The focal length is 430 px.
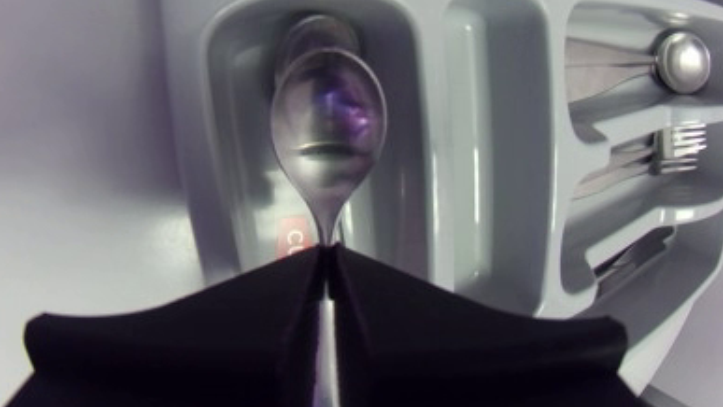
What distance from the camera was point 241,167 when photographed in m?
0.130

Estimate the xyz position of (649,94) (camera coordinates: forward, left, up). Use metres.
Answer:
(0.224, -0.189, 0.063)

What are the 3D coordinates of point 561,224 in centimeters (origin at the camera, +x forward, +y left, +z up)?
(14.8, -7.5, -1.0)

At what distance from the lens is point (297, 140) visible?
0.099m

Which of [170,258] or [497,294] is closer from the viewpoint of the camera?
[170,258]

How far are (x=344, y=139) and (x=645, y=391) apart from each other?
53.9 centimetres

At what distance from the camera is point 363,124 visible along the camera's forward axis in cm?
9.9

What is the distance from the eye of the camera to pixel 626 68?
207 mm

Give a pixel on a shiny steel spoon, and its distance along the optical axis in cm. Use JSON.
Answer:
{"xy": [326, 129], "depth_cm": 9.8}

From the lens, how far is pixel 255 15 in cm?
10.5

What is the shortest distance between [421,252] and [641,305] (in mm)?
200

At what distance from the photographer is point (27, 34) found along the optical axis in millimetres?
97

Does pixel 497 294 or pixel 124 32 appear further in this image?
pixel 497 294

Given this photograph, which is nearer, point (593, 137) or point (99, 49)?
point (99, 49)

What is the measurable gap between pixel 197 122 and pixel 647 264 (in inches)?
12.33

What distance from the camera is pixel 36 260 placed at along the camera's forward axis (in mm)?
117

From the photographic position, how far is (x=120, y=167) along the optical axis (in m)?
0.123

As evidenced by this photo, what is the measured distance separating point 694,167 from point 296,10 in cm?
31.6
